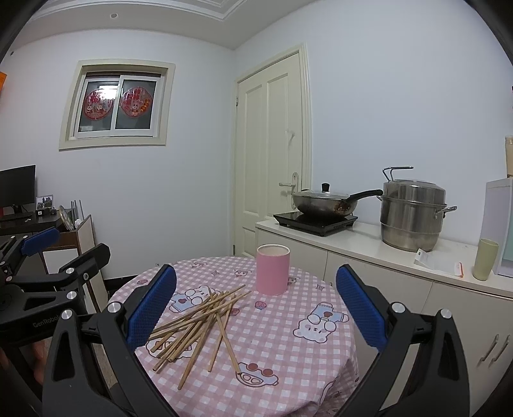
the steel pot @ x=324, y=203 compared to the pink cup @ x=273, y=258, nearer: the pink cup
the pink cup @ x=273, y=258 real width: 0.08 metres
